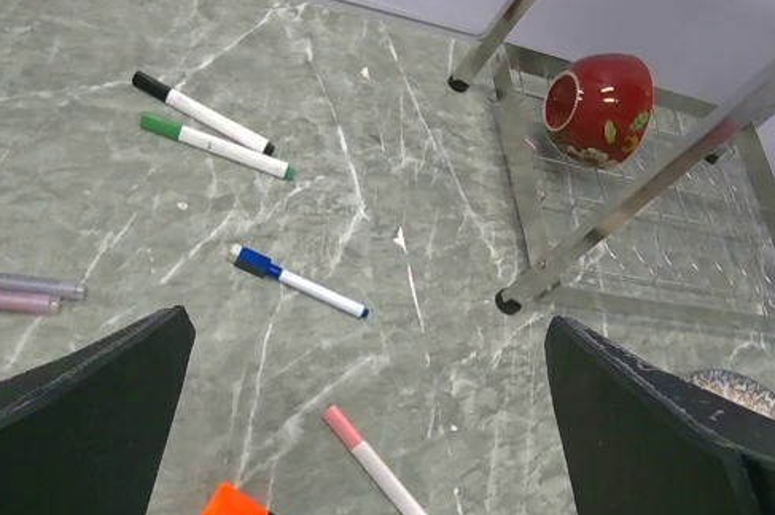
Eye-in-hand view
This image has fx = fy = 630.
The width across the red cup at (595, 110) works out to 10.2 centimeters.
